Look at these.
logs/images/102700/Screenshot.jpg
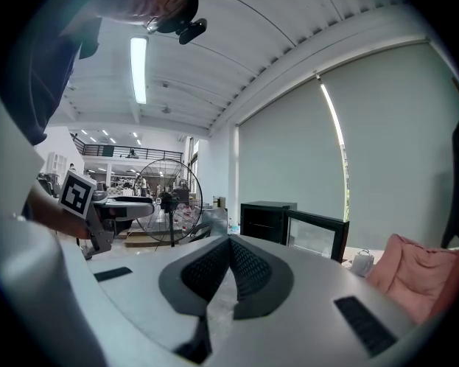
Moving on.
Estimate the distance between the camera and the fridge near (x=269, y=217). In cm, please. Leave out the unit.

86

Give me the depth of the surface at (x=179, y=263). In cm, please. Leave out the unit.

6

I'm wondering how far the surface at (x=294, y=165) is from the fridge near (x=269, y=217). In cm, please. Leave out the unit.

82

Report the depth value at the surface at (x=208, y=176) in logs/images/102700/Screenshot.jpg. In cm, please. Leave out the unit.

315

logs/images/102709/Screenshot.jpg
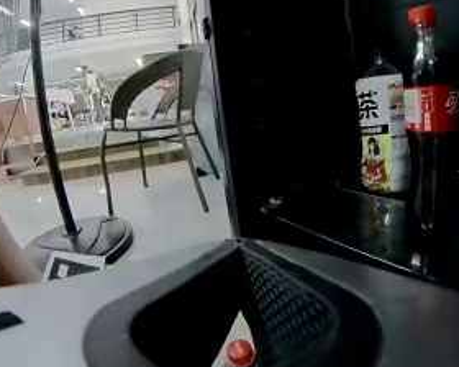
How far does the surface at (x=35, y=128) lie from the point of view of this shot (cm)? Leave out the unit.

210

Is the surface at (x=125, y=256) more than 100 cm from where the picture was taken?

Nope.

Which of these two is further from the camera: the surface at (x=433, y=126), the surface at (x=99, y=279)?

surface at (x=433, y=126)

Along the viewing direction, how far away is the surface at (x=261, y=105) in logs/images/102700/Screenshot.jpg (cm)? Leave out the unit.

166

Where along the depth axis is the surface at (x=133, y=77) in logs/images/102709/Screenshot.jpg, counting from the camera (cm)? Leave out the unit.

84

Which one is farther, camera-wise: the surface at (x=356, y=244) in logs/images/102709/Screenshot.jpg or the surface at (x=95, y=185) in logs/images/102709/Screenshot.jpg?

surface at (x=95, y=185) in logs/images/102709/Screenshot.jpg

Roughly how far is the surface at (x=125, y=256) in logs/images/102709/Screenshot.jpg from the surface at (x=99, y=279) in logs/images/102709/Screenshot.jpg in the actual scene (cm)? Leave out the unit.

78

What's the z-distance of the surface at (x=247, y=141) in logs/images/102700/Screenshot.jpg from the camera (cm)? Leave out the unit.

211

